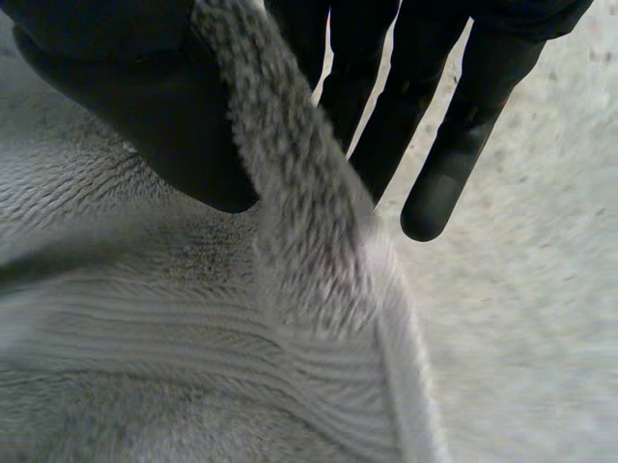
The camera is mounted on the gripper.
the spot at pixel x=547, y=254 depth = 20.2 inches
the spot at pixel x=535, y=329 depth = 20.4 inches
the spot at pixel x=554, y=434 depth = 20.1 inches
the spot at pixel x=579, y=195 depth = 19.7 inches
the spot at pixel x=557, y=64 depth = 20.0 inches
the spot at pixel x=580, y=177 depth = 19.6 inches
